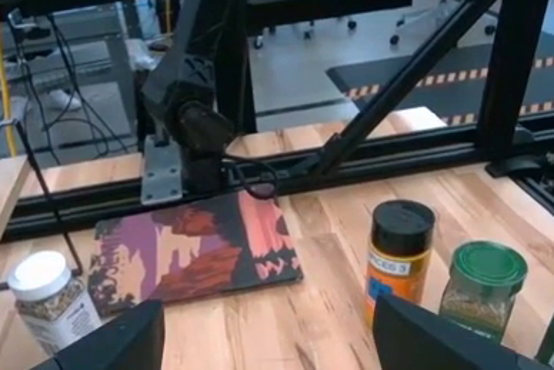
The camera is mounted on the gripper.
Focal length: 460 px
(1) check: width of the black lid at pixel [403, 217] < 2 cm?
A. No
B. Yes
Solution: A
